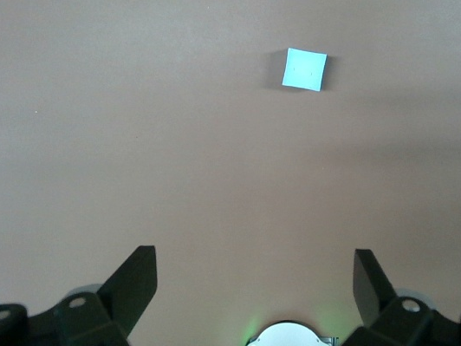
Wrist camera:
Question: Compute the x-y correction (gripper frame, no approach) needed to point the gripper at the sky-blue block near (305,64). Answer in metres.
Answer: Move 0.056 metres to the right and 0.152 metres up.

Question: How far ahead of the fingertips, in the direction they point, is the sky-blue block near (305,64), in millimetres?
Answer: 386 millimetres.

